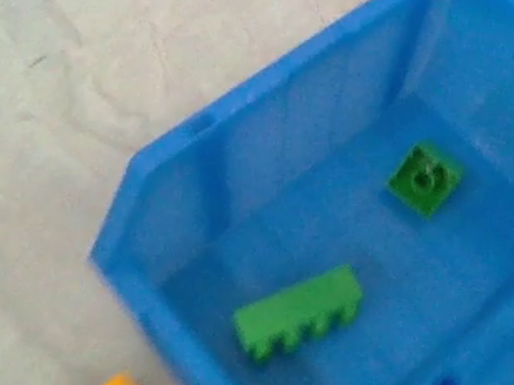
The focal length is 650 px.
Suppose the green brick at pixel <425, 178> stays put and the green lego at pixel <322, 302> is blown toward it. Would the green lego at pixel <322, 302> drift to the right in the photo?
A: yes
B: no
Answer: A
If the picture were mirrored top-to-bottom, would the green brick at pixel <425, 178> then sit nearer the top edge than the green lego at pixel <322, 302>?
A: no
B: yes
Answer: A
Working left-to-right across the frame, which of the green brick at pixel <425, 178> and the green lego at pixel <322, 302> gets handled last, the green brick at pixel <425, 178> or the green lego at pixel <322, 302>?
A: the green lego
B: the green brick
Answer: B
